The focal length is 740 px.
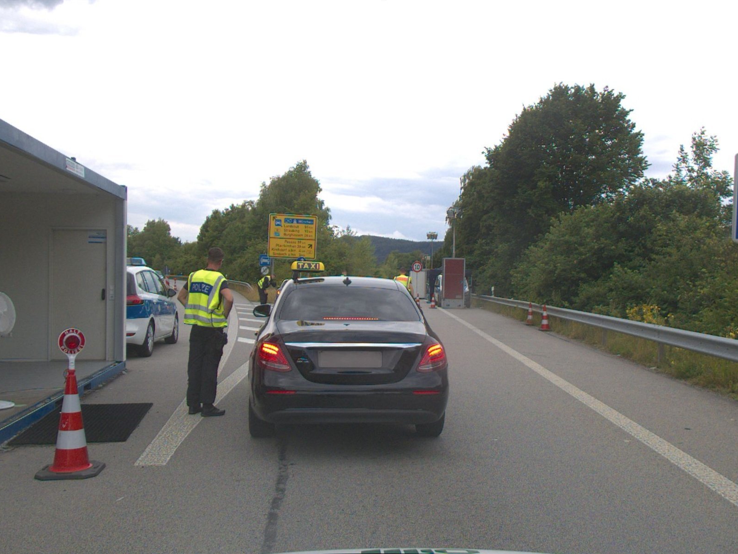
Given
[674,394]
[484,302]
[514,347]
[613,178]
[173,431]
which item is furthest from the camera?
[484,302]

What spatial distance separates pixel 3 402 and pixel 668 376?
9608 mm

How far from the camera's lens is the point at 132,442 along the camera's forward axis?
6850 millimetres

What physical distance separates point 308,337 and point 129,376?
19.6ft

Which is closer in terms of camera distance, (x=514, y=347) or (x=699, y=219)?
(x=514, y=347)

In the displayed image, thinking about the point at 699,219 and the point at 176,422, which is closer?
the point at 176,422

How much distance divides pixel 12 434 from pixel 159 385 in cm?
361

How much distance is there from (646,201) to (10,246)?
19.0m

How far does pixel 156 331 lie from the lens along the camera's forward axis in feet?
54.2

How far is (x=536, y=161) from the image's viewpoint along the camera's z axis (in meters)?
44.3

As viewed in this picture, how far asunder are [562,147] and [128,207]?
32.6 meters

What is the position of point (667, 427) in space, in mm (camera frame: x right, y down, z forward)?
(3111, 1494, 7713)

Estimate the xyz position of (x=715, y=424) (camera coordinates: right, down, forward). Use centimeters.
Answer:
(371, 151, 794)

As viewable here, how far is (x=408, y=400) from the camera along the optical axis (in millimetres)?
6030

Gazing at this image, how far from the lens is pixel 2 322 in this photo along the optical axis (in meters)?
7.55

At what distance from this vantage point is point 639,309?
17368 mm

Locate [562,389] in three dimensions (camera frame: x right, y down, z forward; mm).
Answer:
(2691, 1492, 10343)

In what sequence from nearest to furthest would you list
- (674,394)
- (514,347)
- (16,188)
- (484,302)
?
(674,394) → (16,188) → (514,347) → (484,302)

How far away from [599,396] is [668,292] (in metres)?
10.3

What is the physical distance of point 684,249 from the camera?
1890cm

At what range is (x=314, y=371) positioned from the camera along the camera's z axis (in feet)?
20.0

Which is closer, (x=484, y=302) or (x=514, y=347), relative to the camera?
(x=514, y=347)

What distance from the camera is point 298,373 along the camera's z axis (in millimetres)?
6114
